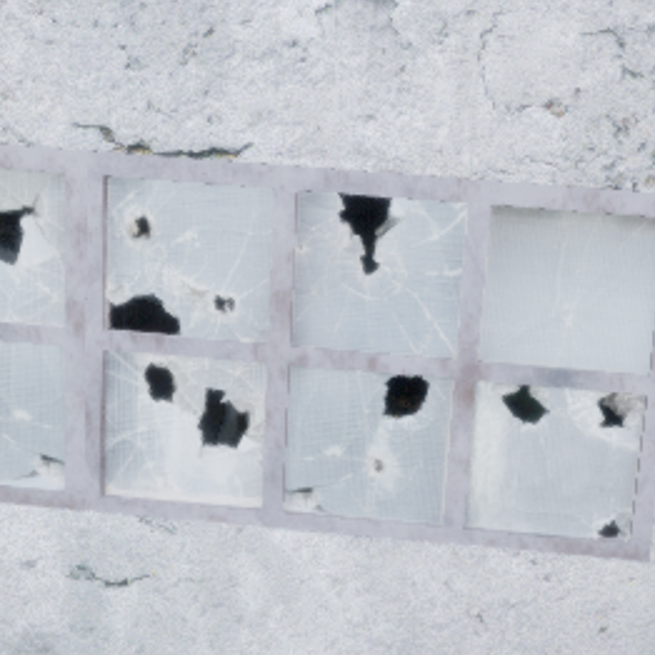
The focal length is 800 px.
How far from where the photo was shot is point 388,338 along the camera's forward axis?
77.9 ft

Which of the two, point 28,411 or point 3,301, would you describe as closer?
point 28,411

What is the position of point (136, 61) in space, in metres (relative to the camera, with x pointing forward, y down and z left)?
(5.51, -1.71, 1.19)

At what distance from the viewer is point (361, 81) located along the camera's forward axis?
5.24 m

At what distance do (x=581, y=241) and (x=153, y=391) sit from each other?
46.9 ft

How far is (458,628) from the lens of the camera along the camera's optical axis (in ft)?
18.1

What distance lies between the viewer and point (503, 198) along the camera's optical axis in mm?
5177

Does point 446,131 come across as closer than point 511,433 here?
Yes

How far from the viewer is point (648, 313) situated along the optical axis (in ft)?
72.9

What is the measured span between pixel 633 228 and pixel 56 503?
64.8 ft

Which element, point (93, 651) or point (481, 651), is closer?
point (481, 651)

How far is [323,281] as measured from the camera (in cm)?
2395

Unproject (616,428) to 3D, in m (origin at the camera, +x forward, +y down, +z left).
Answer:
(16.85, 2.25, -6.43)

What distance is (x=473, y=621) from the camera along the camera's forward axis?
5.48m

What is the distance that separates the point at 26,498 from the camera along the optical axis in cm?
604

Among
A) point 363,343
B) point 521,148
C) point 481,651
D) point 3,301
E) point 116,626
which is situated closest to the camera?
point 521,148

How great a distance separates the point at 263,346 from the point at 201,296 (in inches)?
310

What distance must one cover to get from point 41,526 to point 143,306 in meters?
6.88

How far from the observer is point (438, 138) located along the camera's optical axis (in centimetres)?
518

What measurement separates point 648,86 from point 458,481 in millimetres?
2872

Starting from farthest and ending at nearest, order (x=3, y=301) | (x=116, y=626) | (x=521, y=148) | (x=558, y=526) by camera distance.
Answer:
1. (x=3, y=301)
2. (x=558, y=526)
3. (x=116, y=626)
4. (x=521, y=148)

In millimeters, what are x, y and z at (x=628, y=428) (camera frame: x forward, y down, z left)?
(15547, 2082, -6201)

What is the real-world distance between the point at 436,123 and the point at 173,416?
8.57m
